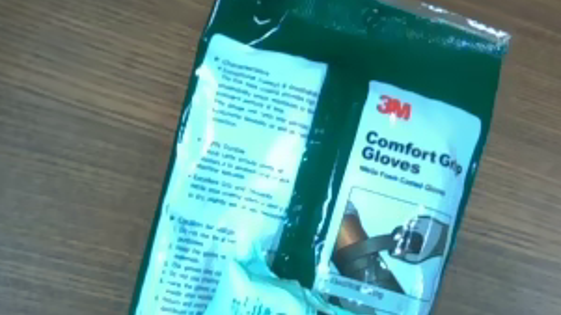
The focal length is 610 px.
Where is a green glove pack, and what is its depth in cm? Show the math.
Position in the image: (325, 273)
Endpoints: (162, 193), (445, 269)
Size in the image = √((445 - 162)² + (269 - 193)²) = 293 px
True size ≈ 12.4 cm
Distance from the camera = focal length × true size / size in the image = 610 × 12.4 / 293 = 25.8 cm
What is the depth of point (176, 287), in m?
0.240
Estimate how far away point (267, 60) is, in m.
0.255
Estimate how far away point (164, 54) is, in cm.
25.8
